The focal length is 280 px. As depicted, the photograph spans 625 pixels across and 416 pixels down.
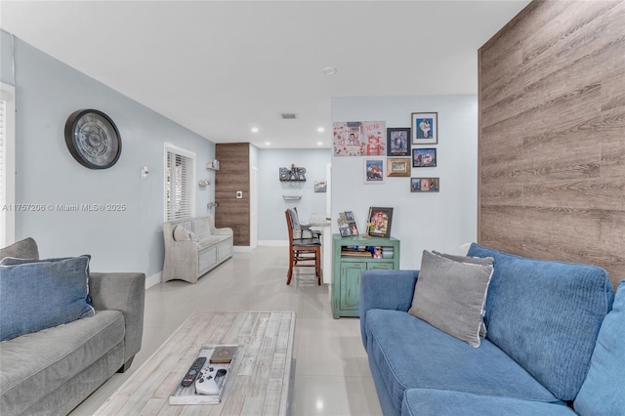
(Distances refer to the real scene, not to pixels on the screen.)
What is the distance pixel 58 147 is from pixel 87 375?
2.10 m

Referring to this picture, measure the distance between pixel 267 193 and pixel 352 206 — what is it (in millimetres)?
4291

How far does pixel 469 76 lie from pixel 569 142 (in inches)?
66.7

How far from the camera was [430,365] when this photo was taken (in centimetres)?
133

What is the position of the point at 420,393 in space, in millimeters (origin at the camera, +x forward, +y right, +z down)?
(1137, 436, 747)

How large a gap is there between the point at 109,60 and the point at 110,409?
9.34ft

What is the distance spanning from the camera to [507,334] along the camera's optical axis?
146 centimetres

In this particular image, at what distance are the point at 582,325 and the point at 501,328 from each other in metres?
0.41

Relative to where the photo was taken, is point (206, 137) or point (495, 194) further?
point (206, 137)

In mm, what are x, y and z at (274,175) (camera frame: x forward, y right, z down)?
(7379, -985, -857)

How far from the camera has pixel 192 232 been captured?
470 cm

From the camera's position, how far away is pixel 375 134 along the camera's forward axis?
11.3 ft

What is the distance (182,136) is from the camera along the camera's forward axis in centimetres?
499

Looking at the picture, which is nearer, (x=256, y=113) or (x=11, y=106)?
(x=11, y=106)

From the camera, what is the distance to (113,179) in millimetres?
3365

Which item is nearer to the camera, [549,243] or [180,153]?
[549,243]

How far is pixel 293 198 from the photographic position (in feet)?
23.8

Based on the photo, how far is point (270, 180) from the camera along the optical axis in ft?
24.2

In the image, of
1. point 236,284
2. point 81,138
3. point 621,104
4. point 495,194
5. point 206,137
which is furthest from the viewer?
point 206,137

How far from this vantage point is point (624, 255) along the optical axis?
126 centimetres

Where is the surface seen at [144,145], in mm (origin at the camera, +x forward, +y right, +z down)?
(3916, -2343, -862)

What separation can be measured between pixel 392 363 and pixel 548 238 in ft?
3.97

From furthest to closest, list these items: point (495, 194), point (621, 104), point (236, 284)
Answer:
1. point (236, 284)
2. point (495, 194)
3. point (621, 104)
